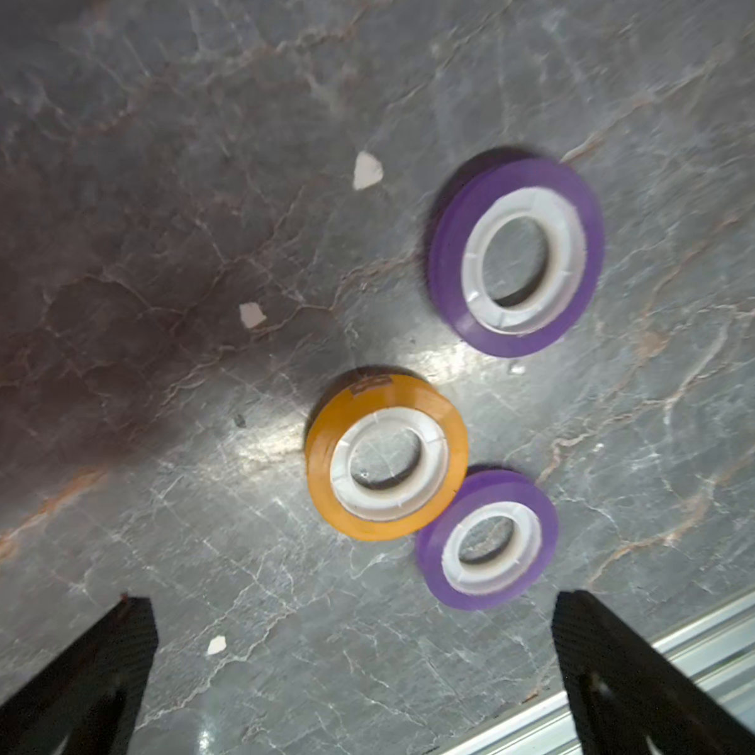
Operator: What's the straight-line gap from fingertip to the purple roll seen at (496, 494)?
Robot: 7.4 cm
